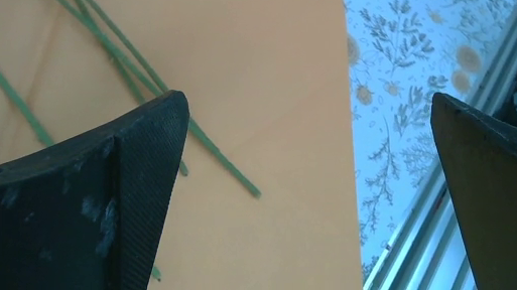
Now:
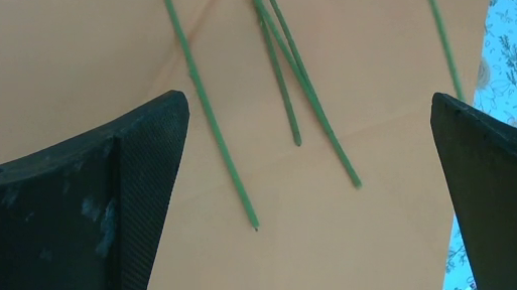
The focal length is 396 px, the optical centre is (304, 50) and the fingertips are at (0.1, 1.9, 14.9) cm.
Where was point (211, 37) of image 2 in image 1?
[56, 91]
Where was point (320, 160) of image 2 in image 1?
[212, 182]
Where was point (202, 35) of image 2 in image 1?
[43, 92]
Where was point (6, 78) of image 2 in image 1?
out of view
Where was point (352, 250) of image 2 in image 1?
[266, 261]
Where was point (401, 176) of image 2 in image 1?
[298, 172]
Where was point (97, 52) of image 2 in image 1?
out of view
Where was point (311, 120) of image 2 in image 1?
[194, 145]
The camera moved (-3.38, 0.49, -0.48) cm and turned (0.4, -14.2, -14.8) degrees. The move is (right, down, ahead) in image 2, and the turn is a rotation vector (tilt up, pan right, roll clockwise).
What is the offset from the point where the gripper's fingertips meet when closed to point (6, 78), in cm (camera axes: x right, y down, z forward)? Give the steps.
Same point in image 1: out of view, so can't triangulate
Depth ≈ 29.2 cm
Right of the camera ≈ -22.3 cm
Down from the camera ≈ 2.1 cm
Offset = (right, down, depth) − fingertips = (-22.3, 2.1, 29.2) − (0.1, 1.9, 14.9) = (-22.4, 0.2, 14.3) cm
Is that point where the fingertips would close? no
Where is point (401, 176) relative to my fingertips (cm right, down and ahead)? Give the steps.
Same point in image 1: (298, 172)
Lens distortion: small
Corrected for the turn = (298, 172) rotated by (-0.4, 14.2, 14.8) degrees = (364, 184)
Shift in x = 364 − 401 = -37 px
Pixels from centre = 364 − 304 = 60 px
Depth = (focal length × move right − pixels from centre × move ahead) ÷ shift = (396 × (-3.38) − 60 × (-0.48)) ÷ (-37) = (-1338.48 − (-28.8)) ÷ (-37) = -1309.68 ÷ (-37) = 35.4 cm
Right of the camera = (x − centre x) × depth ÷ focal length = (401 − 304) × 35.4 ÷ 396 = 8.7 cm
Down from the camera = (y − centre y) × depth ÷ focal length = (176 − 50) × 35.4 ÷ 396 = 11.3 cm
Offset = (right, down, depth) − fingertips = (8.7, 11.3, 35.4) − (0.1, 1.9, 14.9) = (8.6, 9.4, 20.5) cm
Is that point where the fingertips would close? no
